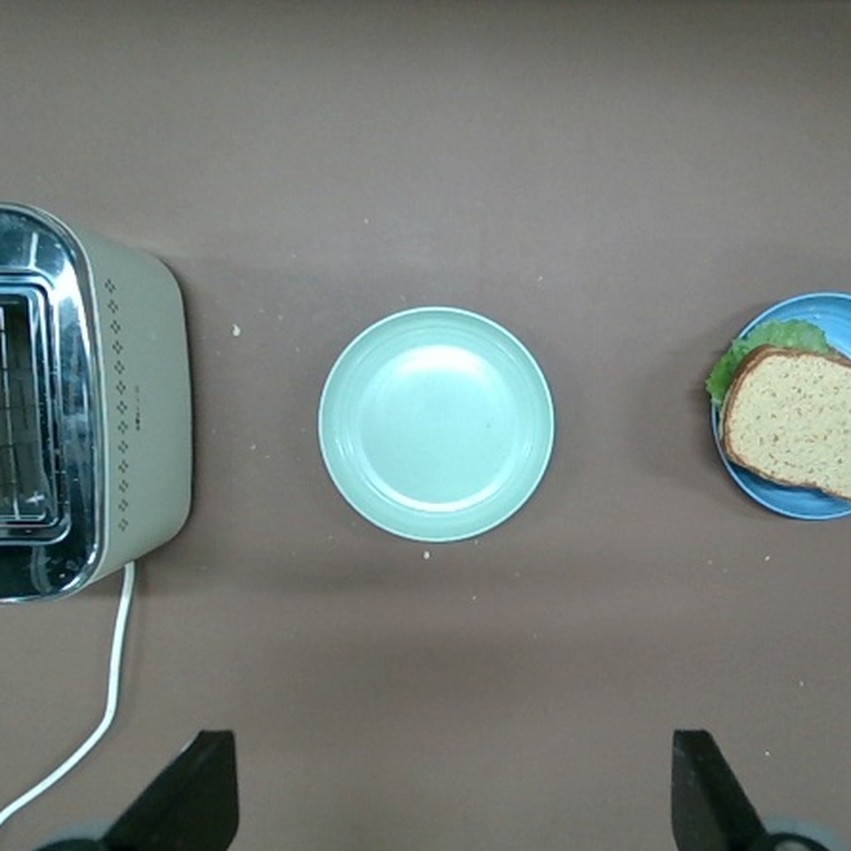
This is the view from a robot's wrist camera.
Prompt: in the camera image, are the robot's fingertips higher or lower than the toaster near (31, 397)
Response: lower

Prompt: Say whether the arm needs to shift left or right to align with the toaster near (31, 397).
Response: left

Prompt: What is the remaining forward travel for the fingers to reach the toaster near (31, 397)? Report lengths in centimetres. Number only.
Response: 32.5

